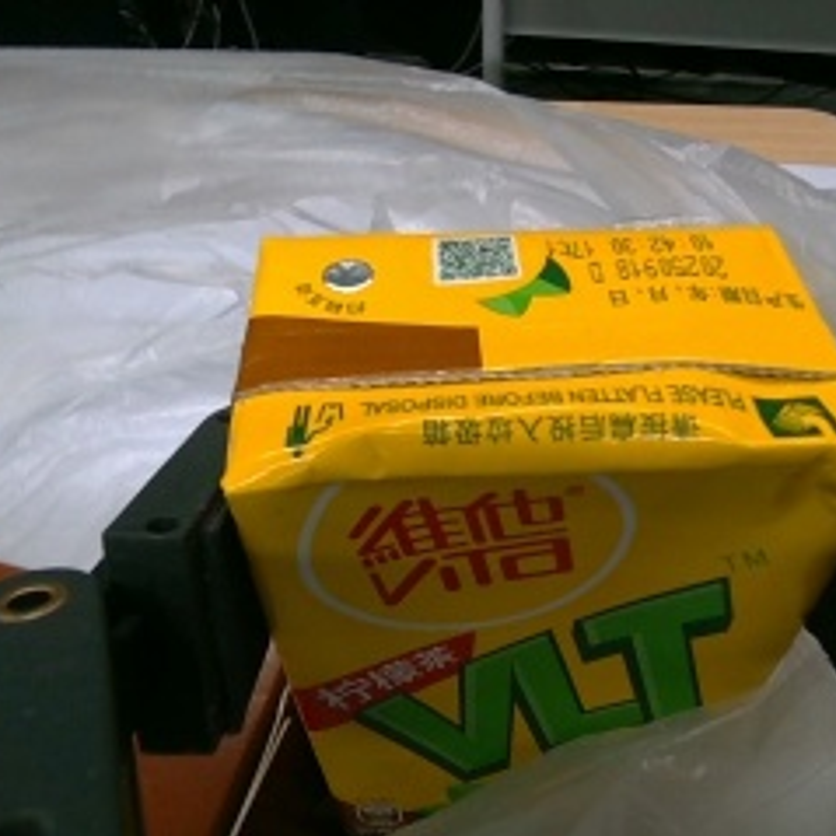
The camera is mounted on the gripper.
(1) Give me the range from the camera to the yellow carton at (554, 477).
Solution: 6.4 cm
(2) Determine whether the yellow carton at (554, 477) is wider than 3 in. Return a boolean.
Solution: False
